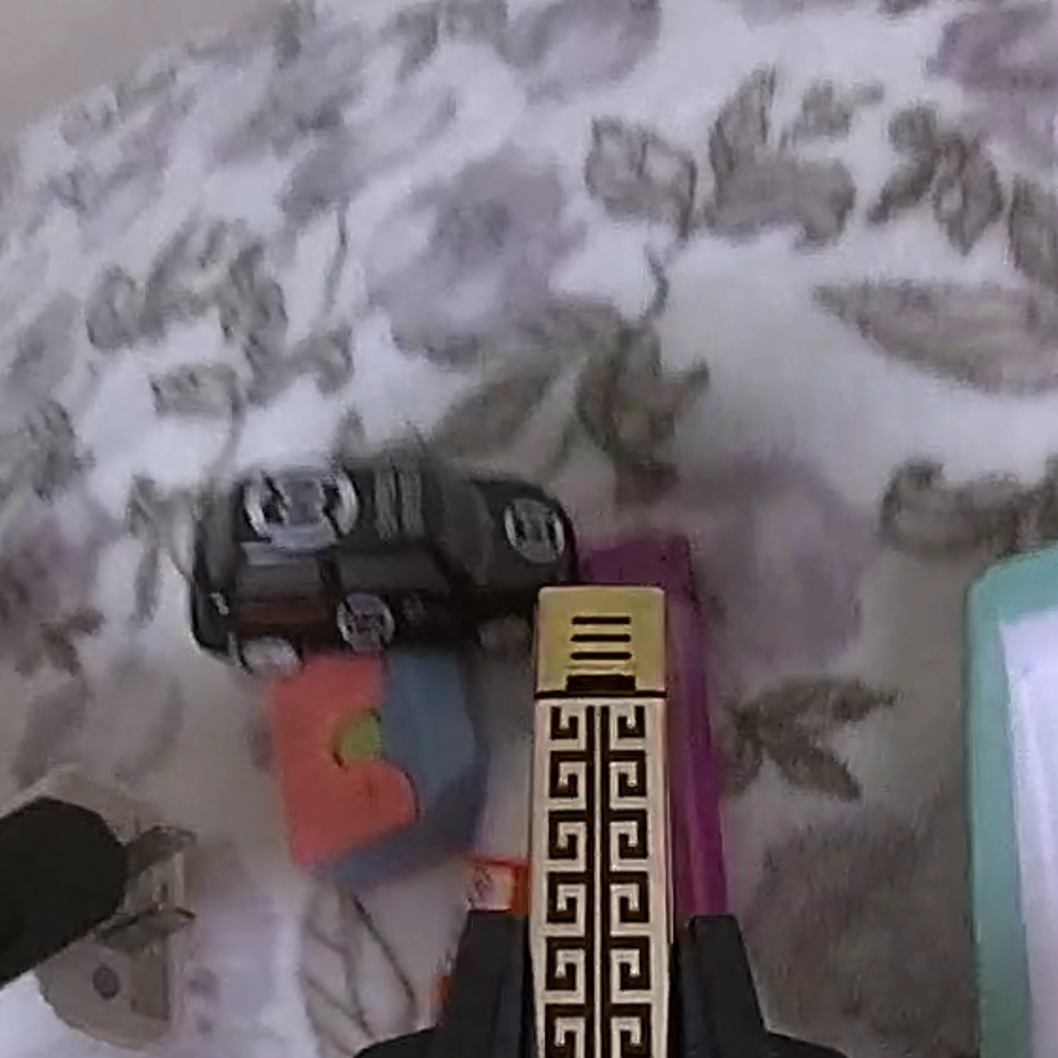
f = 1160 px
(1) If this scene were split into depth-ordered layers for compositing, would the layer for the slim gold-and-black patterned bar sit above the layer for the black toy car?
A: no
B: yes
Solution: B
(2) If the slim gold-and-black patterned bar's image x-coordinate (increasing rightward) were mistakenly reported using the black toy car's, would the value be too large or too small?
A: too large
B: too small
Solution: B
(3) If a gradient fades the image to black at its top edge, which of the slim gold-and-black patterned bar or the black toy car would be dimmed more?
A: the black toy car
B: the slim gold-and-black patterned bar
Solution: A
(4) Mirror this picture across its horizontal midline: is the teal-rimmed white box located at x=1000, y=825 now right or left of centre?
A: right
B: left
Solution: A
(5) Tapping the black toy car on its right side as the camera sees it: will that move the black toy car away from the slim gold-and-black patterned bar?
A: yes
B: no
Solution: A
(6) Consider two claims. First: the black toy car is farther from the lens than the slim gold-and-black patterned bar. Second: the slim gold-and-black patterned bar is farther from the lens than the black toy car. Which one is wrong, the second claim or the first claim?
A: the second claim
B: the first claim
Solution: A
